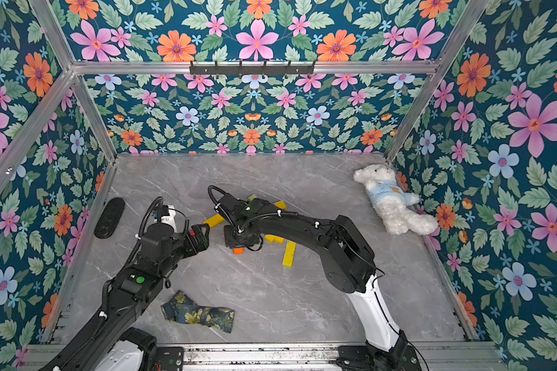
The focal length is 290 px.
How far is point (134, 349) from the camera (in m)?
0.63
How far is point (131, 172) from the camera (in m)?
1.17
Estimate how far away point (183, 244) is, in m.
0.72
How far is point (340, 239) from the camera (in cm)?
60.6
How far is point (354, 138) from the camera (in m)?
1.20
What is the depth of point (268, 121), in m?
1.14
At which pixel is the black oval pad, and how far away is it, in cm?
(112, 209), 101.9 cm
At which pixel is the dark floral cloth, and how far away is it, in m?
(180, 308), 0.807 m
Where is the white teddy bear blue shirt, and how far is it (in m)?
(391, 203), 0.964 m
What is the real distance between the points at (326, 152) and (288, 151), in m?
0.16
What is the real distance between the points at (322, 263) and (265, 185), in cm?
57.8
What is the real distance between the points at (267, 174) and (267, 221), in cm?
53.4
